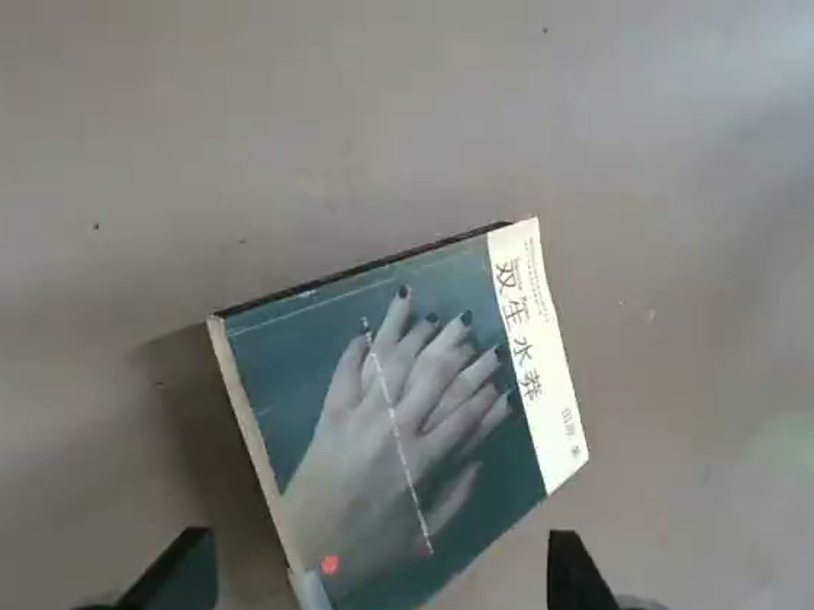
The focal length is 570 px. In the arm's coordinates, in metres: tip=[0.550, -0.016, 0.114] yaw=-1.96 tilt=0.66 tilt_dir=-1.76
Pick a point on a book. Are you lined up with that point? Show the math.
Book: at (399, 436)
Going straight down, the gripper lands at: (271, 483)
Offset right in the image ≈ 0.067 m
Offset up in the image ≈ 0.011 m
Image right, in the arm's axes = (cos(yaw), sin(yaw)) = (cos(-1.96), sin(-1.96)) = (-0.379, -0.925)
Image up, in the arm's axes = (-sin(yaw), cos(yaw)) = (0.925, -0.379)
Move = offset right × image right + offset up × image up = 0.067 × (-0.379, -0.925) + 0.011 × (0.925, -0.379) = (-0.015, -0.066) m
Goal = tip + move = (0.550, -0.016) + (-0.015, -0.066) = (0.535, -0.082) m
Distance to move = √((-0.015)² + (-0.066)²) = 0.068 m
Lined up (within 0.02 m)? 0.068 ≥ 0.02, so no
